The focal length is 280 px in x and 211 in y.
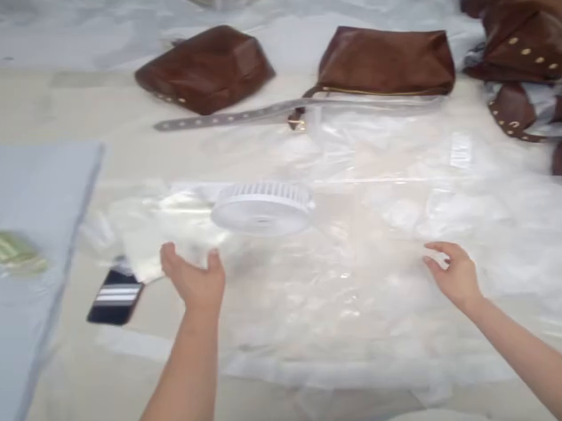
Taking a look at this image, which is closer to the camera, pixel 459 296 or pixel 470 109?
pixel 459 296

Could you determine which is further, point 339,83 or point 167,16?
point 167,16

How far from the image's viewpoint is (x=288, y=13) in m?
0.80

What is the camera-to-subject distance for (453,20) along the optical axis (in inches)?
26.92

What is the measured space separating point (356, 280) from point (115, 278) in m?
0.48

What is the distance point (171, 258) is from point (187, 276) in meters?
0.06

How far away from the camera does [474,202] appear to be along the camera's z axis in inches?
21.09

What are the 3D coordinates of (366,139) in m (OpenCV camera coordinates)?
(0.205, -0.229, 0.638)

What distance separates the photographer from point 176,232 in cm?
66.2

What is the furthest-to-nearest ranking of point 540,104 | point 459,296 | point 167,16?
point 167,16 > point 540,104 > point 459,296

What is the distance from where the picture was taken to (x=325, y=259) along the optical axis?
1.927ft

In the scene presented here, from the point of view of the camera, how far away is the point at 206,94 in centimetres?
68.9

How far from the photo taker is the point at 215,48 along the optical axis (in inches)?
25.72

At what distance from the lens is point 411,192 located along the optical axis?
0.58 metres

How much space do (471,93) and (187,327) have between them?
867mm

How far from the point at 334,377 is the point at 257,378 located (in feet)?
0.43

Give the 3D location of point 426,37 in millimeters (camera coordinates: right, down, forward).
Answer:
(329, -535, 547)

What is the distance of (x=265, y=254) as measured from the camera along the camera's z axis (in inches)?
24.43

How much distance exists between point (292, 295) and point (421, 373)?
0.932 feet

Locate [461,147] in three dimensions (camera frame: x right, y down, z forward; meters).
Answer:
(0.426, -0.199, 0.573)

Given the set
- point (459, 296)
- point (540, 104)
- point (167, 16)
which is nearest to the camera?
point (459, 296)

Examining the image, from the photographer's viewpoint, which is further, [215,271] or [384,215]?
[384,215]

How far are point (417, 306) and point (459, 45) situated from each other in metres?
0.90
